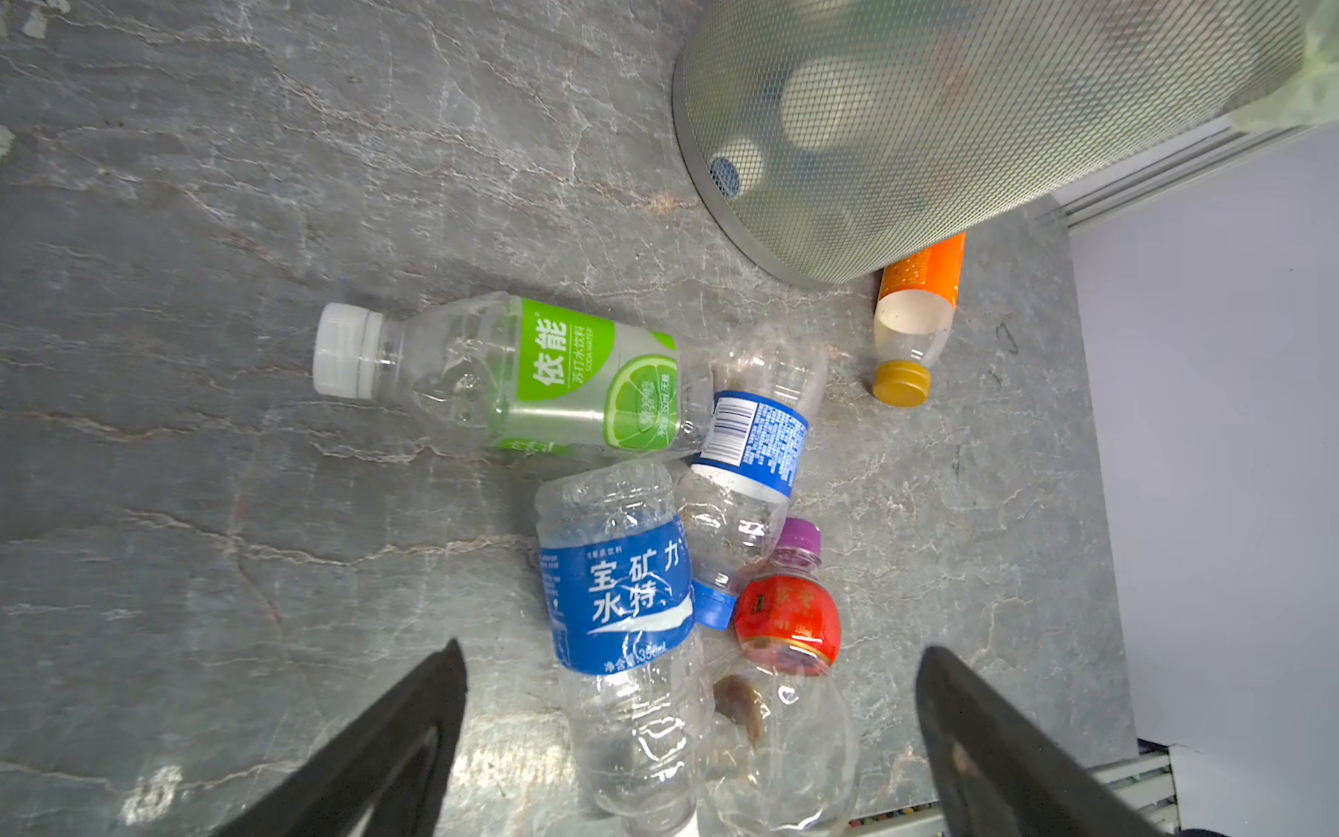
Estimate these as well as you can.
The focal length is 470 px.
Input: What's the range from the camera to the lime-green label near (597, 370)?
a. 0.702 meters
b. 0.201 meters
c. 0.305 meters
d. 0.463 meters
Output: b. 0.201 meters
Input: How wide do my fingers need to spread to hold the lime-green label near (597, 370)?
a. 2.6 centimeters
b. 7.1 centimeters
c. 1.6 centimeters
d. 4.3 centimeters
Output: b. 7.1 centimeters
